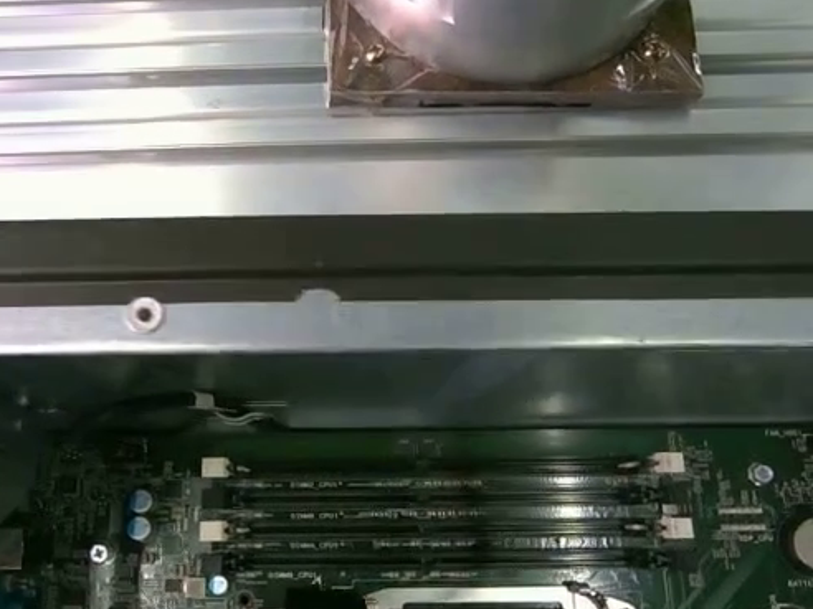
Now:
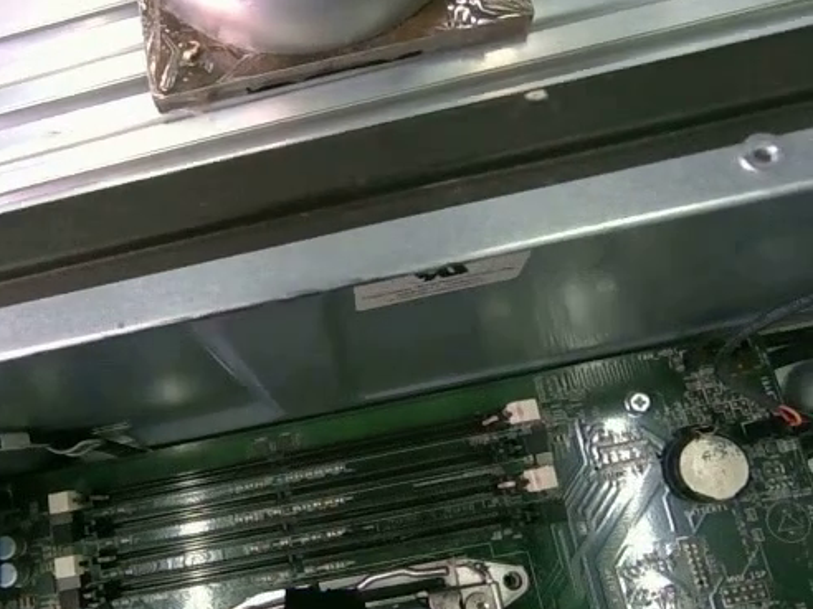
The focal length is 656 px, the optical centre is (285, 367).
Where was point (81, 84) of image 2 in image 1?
[254, 60]
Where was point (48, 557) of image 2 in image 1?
[177, 517]
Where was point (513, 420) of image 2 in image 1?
[657, 468]
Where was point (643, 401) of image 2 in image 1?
[767, 474]
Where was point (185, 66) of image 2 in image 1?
[367, 67]
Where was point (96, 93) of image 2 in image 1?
[268, 72]
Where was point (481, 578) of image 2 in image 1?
out of view
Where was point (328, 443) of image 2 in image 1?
[469, 457]
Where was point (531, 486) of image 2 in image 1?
[666, 532]
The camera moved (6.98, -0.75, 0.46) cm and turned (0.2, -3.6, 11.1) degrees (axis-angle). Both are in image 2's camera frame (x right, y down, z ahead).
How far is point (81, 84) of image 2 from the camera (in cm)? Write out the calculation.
Same point in image 1: (254, 60)
Lens distortion: small
With the camera's turn undone = (254, 60) rotated by (-0.2, 3.6, -11.1) degrees = (237, 72)
Disparity in x = 237 - 81 = 156 px
Pixels from centre = 237 - 285 = -48 px
Depth = (focal length · move right - pixels from centre · move ahead) / disparity = (656 · 6.98 - (-48) · 0.46) / 156 = (4578.88 - (-22.08)) / 156 = 4600.96 / 156 = 29.5 cm
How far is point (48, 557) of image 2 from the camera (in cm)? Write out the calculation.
Same point in image 1: (177, 517)
Lens distortion: small
With the camera's turn undone = (177, 517) rotated by (-0.2, 3.6, -11.1) degrees = (249, 532)
Disparity in x = 249 - 48 = 201 px
Pixels from centre = 249 - 285 = -36 px
Depth = (focal length · move right - pixels from centre · move ahead) / disparity = (656 · 6.98 - (-36) · 0.46) / 201 = (4578.88 - (-16.56)) / 201 = 4595.44 / 201 = 22.9 cm
